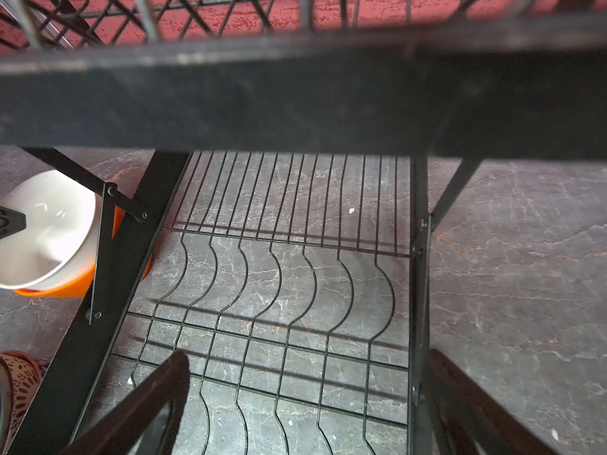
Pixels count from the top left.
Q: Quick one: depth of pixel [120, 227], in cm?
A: Looks like 24.4 centimeters.
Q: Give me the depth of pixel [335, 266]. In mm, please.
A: Estimated at 248 millimeters.
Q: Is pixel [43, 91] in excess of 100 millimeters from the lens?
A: No.
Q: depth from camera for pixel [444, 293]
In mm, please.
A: Approximately 245 millimeters.
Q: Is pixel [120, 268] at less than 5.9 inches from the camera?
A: No.
